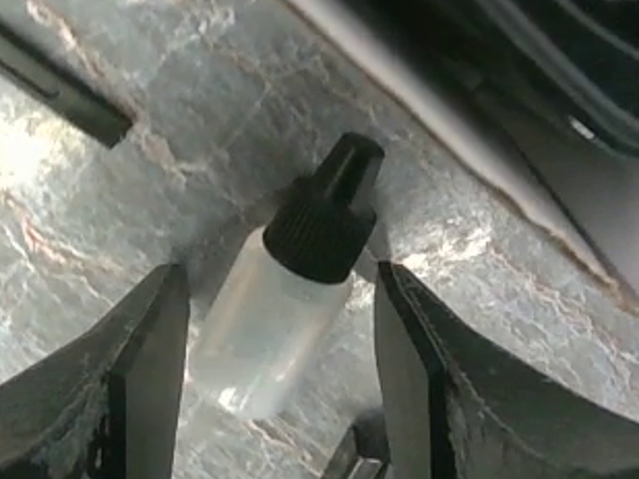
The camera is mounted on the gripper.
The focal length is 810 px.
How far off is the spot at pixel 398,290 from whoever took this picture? 12.8 cm
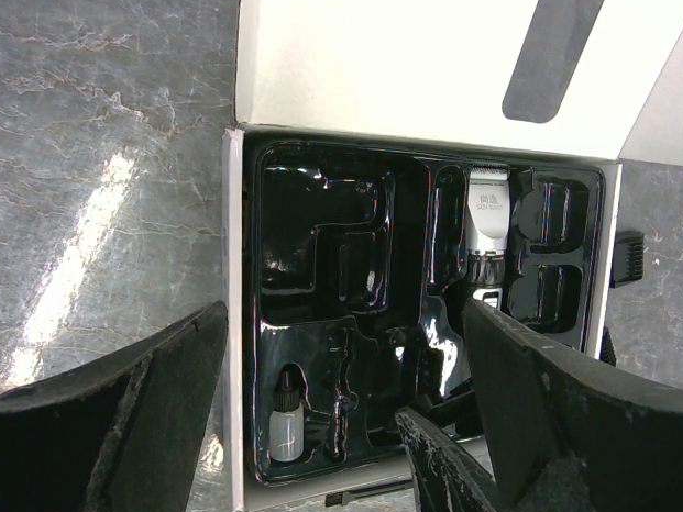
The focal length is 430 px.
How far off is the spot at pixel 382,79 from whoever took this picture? 21.1 cm
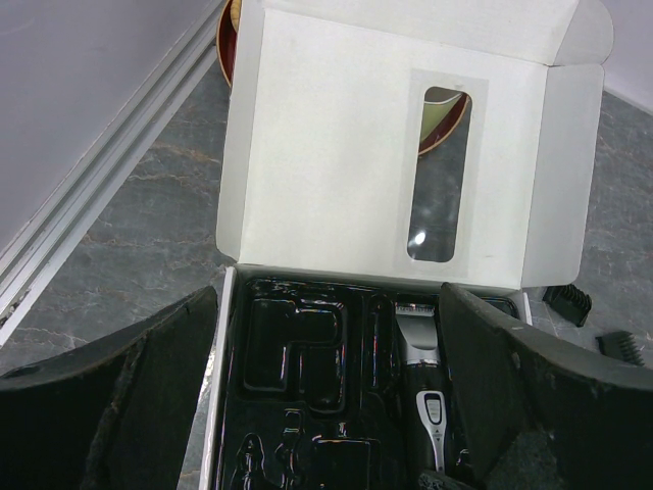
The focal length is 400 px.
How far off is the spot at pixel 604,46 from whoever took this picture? 31.5 cm
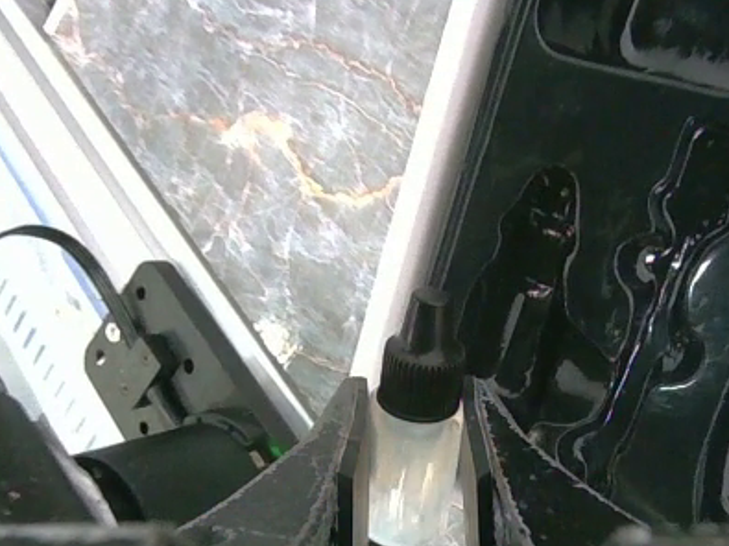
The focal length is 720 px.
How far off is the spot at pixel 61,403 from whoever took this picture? 35.4 cm
